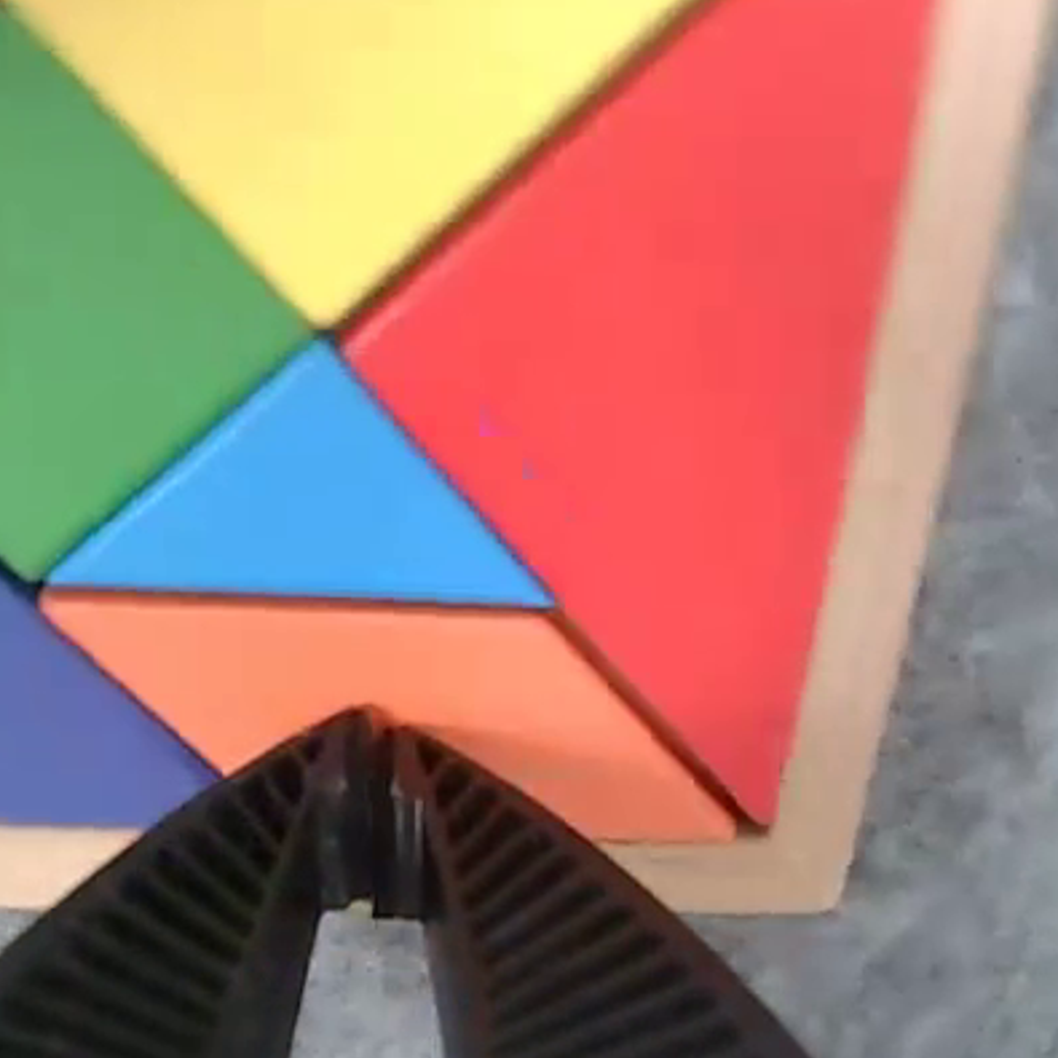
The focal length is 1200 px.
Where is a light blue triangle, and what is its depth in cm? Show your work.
Pixel: (304, 496)
Opposite edges: (299, 597), (310, 345)
Size in pixels = √((310 - 299)² + (597 - 345)²) = 252 px
Actual size ≈ 2.4 cm
Depth = focal length × actual size / size in pixels = 1200 × 2.4 / 252 = 11.4 cm
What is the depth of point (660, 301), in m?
0.110
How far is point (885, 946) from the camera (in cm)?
14.7
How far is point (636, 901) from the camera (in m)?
0.099
